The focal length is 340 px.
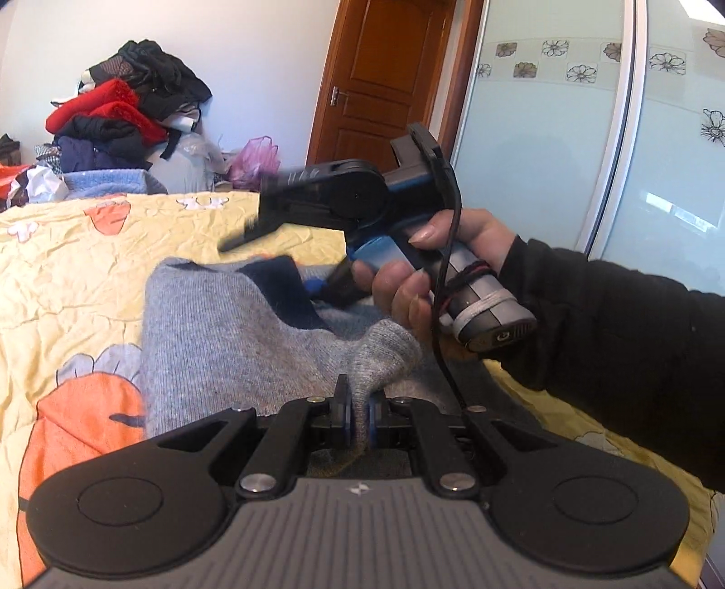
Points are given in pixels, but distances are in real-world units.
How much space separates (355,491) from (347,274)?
0.217 meters

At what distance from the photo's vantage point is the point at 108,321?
236mm

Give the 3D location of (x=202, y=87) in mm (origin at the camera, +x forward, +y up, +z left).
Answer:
(1704, 1381, 1010)

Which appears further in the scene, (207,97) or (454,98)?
(207,97)

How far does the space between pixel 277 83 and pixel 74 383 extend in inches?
92.84

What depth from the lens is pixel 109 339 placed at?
0.217 m

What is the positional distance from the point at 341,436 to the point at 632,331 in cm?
17.5

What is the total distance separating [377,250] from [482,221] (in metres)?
0.071

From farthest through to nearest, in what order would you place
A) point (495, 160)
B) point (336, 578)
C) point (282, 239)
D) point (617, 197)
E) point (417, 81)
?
point (417, 81)
point (495, 160)
point (617, 197)
point (282, 239)
point (336, 578)

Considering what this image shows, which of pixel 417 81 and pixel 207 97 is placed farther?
pixel 417 81

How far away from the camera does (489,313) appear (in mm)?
165

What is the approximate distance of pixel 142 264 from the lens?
0.339 meters

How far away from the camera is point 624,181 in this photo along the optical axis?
0.655m

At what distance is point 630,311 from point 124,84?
6.309 ft

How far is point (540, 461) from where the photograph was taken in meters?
0.060

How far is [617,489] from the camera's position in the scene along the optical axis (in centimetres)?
4.5

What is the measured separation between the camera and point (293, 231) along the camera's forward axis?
515mm

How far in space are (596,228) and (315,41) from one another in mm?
2148

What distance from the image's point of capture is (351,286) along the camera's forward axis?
0.894 feet

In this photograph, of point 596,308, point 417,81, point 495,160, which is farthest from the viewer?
point 417,81

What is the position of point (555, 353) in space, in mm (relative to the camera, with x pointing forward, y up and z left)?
(178, -32, -119)

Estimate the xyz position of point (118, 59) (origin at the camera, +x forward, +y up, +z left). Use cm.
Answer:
(111.3, 129.7, 128.8)

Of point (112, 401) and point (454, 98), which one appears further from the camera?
point (454, 98)
